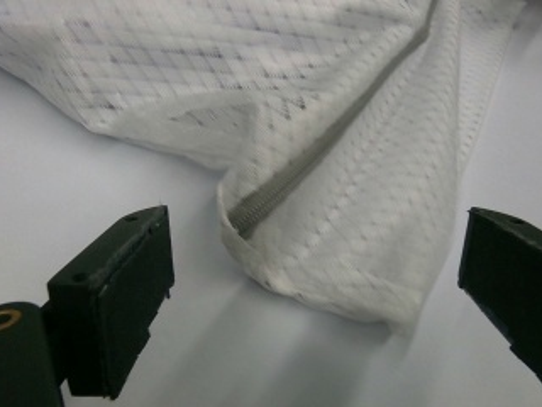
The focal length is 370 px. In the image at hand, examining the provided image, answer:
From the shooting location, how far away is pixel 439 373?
0.127 meters

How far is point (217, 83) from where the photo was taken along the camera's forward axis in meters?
0.158

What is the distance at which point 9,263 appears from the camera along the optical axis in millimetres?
135

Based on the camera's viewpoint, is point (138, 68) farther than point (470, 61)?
No

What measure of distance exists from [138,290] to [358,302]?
0.084 m

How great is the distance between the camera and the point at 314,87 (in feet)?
0.520

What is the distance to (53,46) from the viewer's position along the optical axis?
0.158 m

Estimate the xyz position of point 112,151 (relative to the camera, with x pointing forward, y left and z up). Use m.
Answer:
(0.167, 0.071, 0.023)

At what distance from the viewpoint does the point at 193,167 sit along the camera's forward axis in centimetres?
16.6

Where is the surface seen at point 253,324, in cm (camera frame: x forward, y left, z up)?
(13.1, 0.6, -4.3)

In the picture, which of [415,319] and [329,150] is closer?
[415,319]

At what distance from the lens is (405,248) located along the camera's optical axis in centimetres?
14.3

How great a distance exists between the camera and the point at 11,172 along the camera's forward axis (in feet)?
0.512

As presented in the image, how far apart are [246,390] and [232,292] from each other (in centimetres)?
3.3

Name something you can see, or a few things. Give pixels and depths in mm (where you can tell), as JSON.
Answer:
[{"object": "grey zipper", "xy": [324, 148], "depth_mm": 164}, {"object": "white mesh bag", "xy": [332, 212]}]

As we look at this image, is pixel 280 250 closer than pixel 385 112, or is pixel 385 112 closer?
pixel 280 250

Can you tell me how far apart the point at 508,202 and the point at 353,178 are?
8.1 cm

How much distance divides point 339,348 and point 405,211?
0.059 metres
